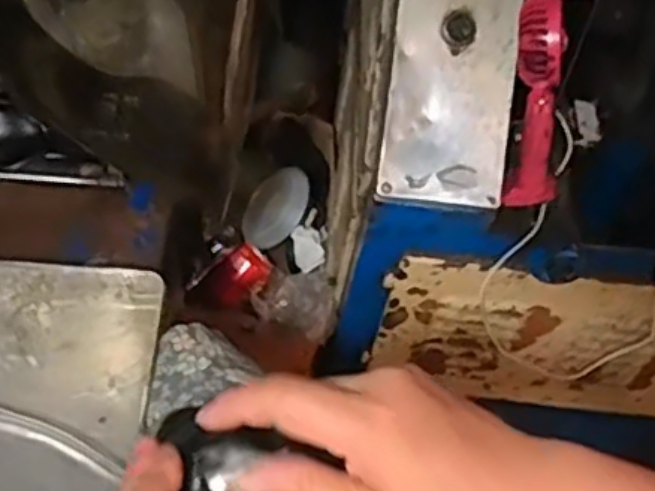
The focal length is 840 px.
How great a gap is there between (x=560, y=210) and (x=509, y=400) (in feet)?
1.128

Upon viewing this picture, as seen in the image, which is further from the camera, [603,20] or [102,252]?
[603,20]

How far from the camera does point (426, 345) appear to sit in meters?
1.043

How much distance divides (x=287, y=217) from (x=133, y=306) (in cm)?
52.7

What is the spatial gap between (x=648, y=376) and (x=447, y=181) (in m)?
0.430

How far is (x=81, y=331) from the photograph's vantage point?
580 mm

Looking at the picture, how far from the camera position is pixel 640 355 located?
1.029 metres

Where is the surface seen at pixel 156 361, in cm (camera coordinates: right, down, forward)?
(-11.7, 7.9, 56.7)

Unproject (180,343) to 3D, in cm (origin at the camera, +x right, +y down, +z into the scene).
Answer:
(-10.1, 6.7, 57.3)

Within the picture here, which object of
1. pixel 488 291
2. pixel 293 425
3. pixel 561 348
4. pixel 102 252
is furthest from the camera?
pixel 561 348

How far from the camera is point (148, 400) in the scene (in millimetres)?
548

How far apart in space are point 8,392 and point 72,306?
0.247 feet

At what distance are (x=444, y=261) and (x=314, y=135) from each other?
1.281 feet

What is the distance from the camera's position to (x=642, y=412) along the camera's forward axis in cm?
115.8

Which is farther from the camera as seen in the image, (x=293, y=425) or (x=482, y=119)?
(x=482, y=119)

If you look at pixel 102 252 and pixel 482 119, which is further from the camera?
pixel 482 119

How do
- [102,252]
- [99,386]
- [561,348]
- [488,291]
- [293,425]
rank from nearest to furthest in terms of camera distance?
[293,425], [99,386], [102,252], [488,291], [561,348]

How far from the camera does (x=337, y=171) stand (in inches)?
46.21

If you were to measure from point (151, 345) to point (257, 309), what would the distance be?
1.568 ft

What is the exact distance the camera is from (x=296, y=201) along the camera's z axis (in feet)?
3.622

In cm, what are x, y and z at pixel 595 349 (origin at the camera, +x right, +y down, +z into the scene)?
(32.6, 12.6, 103.5)

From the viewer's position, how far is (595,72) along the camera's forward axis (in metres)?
1.148

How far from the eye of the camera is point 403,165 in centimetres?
84.8
